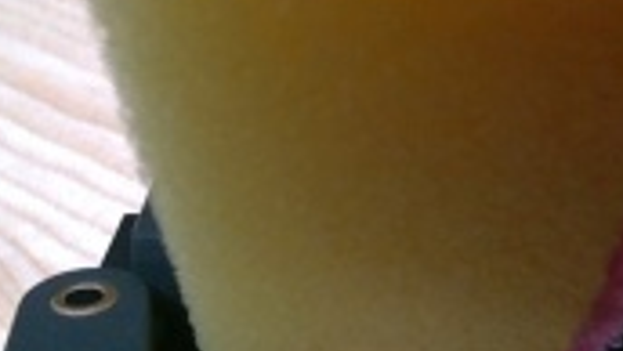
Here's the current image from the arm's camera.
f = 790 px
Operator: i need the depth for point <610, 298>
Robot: 54 mm
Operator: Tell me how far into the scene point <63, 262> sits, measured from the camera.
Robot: 220 mm
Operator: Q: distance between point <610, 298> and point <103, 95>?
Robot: 231 mm
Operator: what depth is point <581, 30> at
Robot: 38 mm
